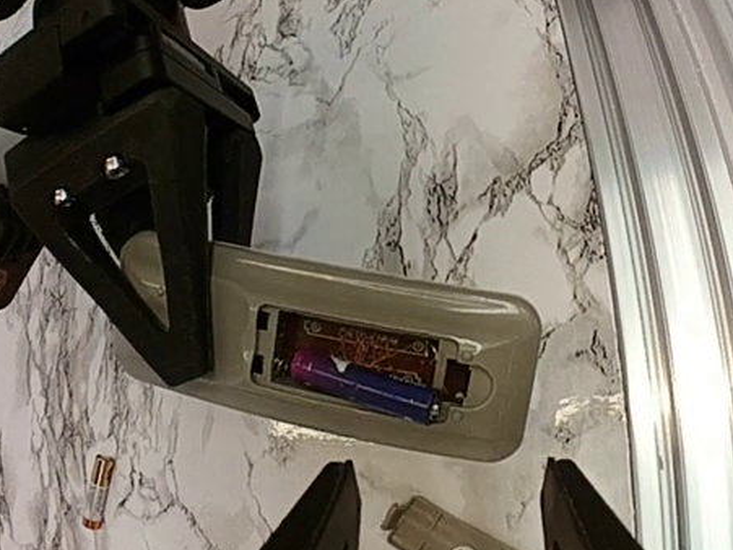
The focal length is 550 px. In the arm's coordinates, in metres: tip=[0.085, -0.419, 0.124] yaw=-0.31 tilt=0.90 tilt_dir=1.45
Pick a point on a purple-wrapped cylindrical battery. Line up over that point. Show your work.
Purple-wrapped cylindrical battery: at (395, 397)
Where the gripper would land: (525, 468)
Error right in the picture ≈ -0.023 m
Error up in the picture ≈ 0.021 m
Picture right, in the arm's axes = (cos(yaw), sin(yaw)) = (cos(-0.31), sin(-0.31)) = (0.952, -0.305)
Picture up, in the arm's axes = (-sin(yaw), cos(yaw)) = (0.305, 0.952)
Move = error right * picture right + error up * picture up = -0.023 * (0.952, -0.305) + 0.021 * (0.305, 0.952) = (-0.015, 0.027) m
Target = tip + move = (0.085, -0.419) + (-0.015, 0.027) = (0.070, -0.392) m
Distance to move = sqrt((-0.015)^2 + 0.027^2) = 0.031 m
Lined up to begin with (within 0.02 m)? 0.031 >= 0.02, so no
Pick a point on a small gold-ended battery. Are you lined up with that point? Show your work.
Small gold-ended battery: at (103, 467)
Where the gripper would land: (525, 468)
Error right in the picture ≈ -0.223 m
Error up in the picture ≈ -0.016 m
Picture right, in the arm's axes = (cos(yaw), sin(yaw)) = (cos(-0.31), sin(-0.31)) = (0.952, -0.305)
Picture up, in the arm's axes = (-sin(yaw), cos(yaw)) = (0.305, 0.952)
Move = error right * picture right + error up * picture up = -0.223 * (0.952, -0.305) + (-0.016) * (0.305, 0.952) = (-0.217, 0.053) m
Target = tip + move = (0.085, -0.419) + (-0.217, 0.053) = (-0.132, -0.366) m
Distance to move = sqrt((-0.217)^2 + 0.053^2) = 0.223 m
Lined up (within 0.02 m)? 0.223 >= 0.02, so no
